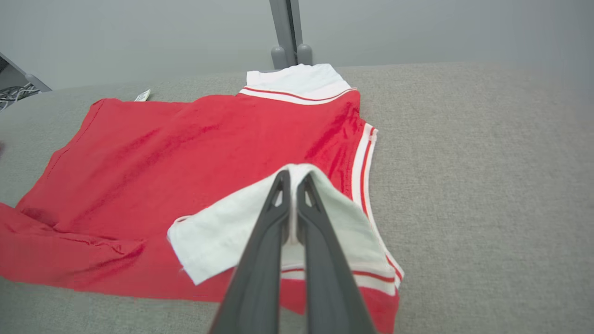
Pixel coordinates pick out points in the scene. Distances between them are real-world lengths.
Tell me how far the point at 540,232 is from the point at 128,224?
0.384 metres

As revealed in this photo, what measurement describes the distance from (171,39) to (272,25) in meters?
0.289

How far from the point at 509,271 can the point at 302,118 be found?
0.776 ft

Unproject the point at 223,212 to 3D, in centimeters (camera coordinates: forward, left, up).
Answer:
(13.3, 4.2, -2.9)

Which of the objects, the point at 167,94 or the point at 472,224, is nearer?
the point at 472,224

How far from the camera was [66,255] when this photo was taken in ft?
0.697

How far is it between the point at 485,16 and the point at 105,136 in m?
0.748

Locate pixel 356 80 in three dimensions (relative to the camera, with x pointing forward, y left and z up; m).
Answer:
(0.321, -0.087, 0.118)

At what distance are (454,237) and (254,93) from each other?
0.899ft

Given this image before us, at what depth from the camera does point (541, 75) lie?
28.4 centimetres

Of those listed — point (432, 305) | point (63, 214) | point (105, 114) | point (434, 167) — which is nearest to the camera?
point (432, 305)

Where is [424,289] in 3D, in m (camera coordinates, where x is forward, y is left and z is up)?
(0.172, -0.101, -0.098)

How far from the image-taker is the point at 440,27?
1.639ft

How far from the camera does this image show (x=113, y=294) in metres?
0.200

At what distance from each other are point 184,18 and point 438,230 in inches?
27.07

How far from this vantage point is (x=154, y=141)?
0.274 m

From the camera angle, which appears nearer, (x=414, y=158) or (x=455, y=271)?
(x=455, y=271)

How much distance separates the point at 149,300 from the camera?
194 mm

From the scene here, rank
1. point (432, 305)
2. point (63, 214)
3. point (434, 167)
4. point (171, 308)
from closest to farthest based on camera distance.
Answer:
point (432, 305) → point (171, 308) → point (434, 167) → point (63, 214)

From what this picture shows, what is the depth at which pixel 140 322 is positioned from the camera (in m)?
0.186

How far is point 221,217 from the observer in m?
0.133

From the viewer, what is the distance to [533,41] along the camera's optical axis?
0.485 m

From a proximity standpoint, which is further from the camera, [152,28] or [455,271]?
[152,28]
